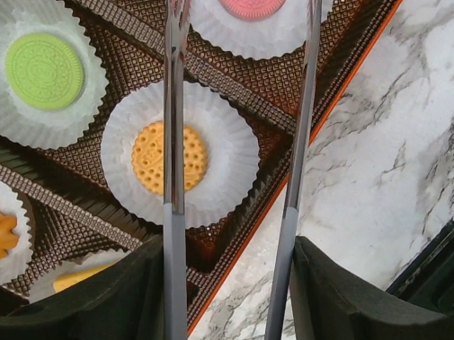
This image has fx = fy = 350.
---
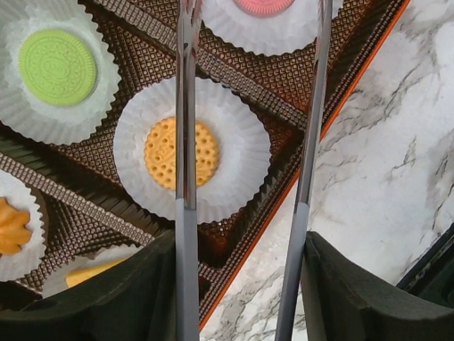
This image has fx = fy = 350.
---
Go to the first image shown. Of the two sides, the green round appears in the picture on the left.
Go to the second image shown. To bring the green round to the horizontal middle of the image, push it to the right.
